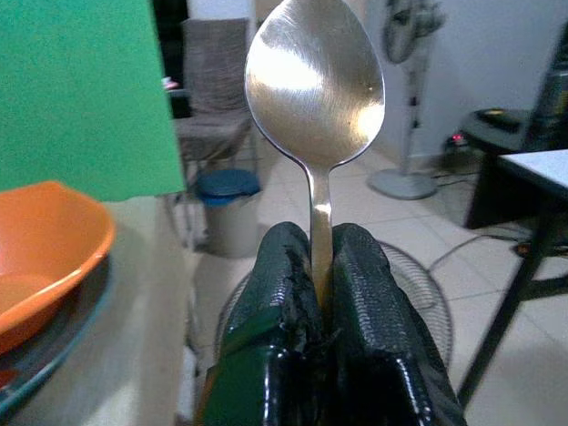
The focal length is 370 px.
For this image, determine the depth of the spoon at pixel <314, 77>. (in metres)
0.119

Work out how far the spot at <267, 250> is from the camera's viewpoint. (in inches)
3.3

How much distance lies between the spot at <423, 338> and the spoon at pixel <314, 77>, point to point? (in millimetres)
88

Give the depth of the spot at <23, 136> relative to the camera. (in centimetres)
37.2

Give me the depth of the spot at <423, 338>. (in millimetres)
60

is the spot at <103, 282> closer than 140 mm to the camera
no

